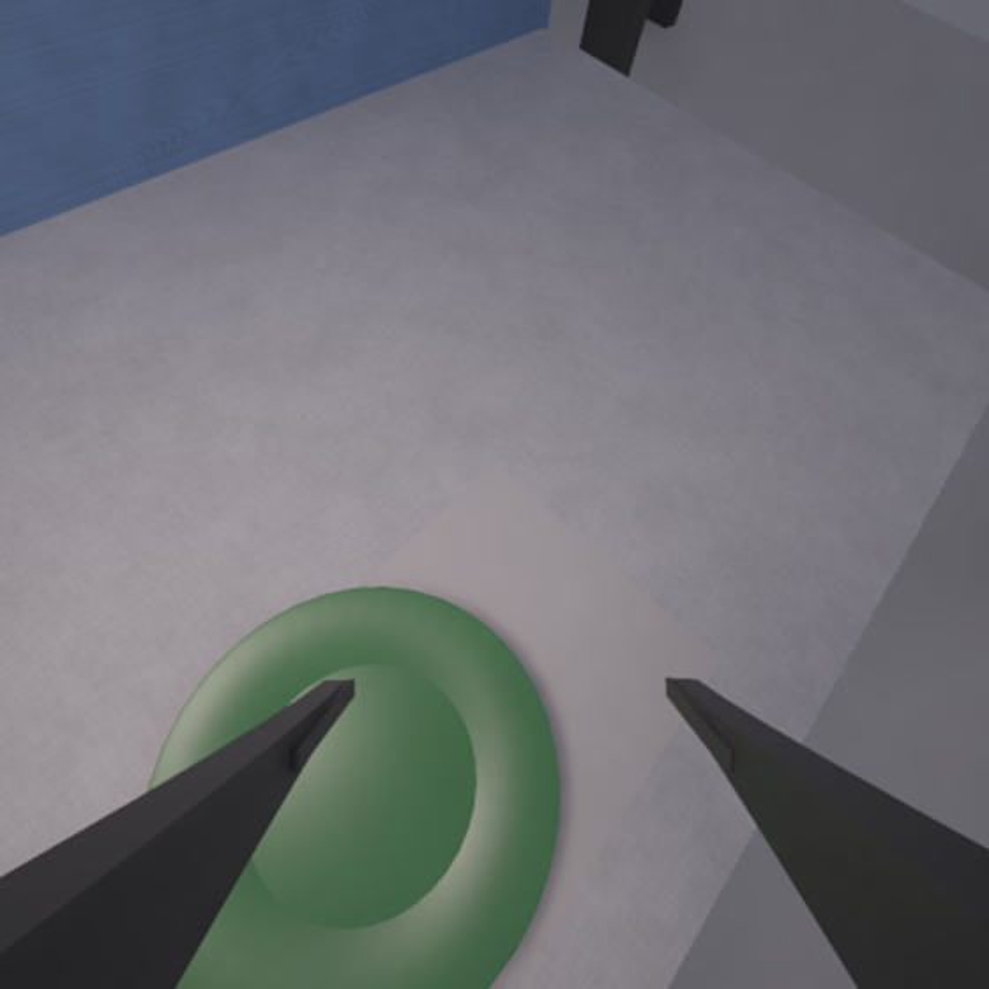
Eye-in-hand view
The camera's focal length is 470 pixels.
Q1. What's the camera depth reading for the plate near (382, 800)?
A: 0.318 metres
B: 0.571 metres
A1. A

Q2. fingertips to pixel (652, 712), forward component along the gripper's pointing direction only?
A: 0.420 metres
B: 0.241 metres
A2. B

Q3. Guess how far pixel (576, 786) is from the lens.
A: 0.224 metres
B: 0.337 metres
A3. B

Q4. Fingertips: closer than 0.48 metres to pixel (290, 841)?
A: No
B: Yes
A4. B

